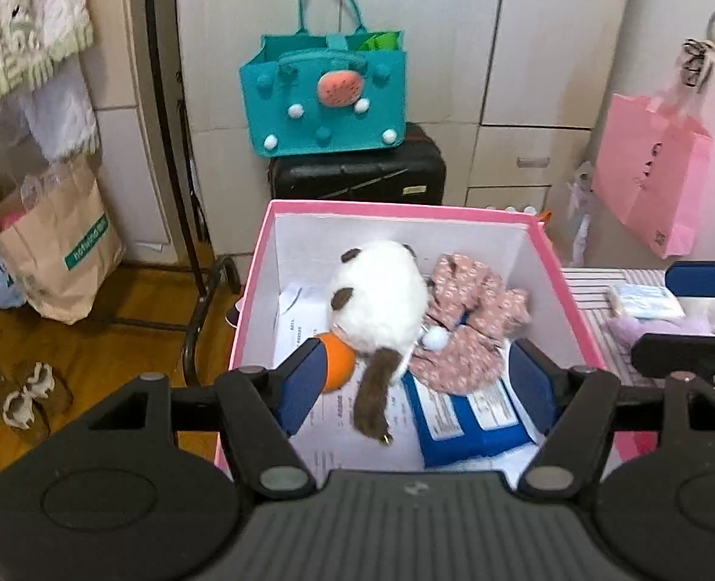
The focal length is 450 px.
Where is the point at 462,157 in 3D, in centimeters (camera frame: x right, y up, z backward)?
(26.6, 34.1, -110.2)

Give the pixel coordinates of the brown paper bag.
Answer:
(53, 242)

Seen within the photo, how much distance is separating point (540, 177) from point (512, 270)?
941mm

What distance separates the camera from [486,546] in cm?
4.6

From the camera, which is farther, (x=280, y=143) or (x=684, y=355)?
(x=280, y=143)

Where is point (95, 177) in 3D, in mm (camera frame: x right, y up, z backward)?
(-762, 297, -1111)

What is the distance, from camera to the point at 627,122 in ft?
2.634

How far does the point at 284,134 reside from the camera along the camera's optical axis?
811 mm

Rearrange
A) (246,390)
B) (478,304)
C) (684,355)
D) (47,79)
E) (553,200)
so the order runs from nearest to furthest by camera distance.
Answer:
(246,390), (684,355), (478,304), (47,79), (553,200)

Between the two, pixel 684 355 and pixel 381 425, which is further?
pixel 381 425

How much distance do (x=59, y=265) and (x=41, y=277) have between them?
0.057 metres

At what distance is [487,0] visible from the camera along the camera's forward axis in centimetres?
81.0

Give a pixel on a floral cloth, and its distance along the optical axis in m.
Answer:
(472,318), 0.344 m

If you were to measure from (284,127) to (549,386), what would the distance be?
790 millimetres

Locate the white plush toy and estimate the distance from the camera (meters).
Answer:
[381, 295], 0.305 meters

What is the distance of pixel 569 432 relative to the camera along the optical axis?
2.80 inches

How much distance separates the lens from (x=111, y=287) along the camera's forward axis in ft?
4.221

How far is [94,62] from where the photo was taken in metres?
0.894

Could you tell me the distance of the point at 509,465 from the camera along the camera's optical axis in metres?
0.294

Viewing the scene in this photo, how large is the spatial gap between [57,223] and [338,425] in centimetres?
93.3
